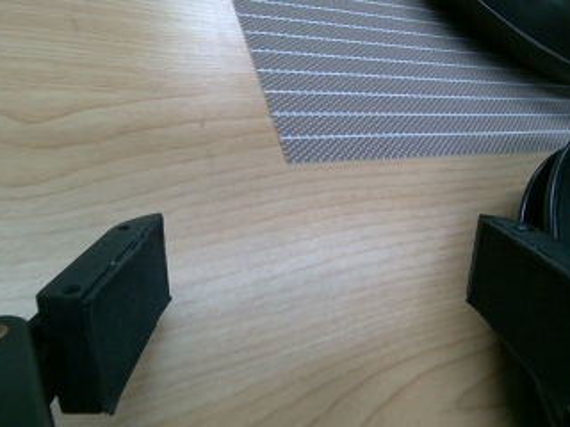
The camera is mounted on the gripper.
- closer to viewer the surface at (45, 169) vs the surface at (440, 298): surface at (45, 169)
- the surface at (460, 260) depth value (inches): 6.1
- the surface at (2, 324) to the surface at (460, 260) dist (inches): 5.9
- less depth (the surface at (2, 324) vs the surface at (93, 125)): surface at (2, 324)
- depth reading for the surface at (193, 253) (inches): 4.8
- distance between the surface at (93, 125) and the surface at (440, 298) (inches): 5.5
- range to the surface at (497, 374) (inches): 5.3
